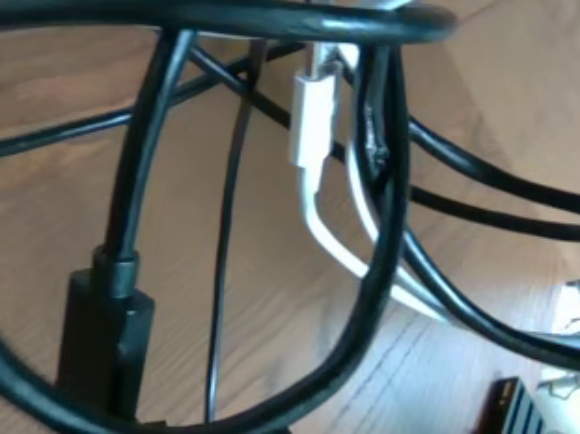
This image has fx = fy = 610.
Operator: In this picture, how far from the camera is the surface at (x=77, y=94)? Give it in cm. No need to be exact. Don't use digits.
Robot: Thirty-six centimetres
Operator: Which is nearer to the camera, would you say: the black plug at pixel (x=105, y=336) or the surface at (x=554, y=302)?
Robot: The black plug at pixel (x=105, y=336)
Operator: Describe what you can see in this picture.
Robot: A tangle of black and white cables is seen up close, with a thick black cable looping across the front. Behind the cables is a brown surface with a wood grain. A black connector is at the lower left, and part of another dark object shows at the bottom right.
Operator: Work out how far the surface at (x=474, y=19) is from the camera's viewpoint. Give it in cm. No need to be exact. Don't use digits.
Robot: Eighty-seven centimetres
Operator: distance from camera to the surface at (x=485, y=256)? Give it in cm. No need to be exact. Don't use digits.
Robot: Seventy-four centimetres
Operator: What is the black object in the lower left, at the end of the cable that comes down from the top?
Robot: It is a black cable connector or plug.
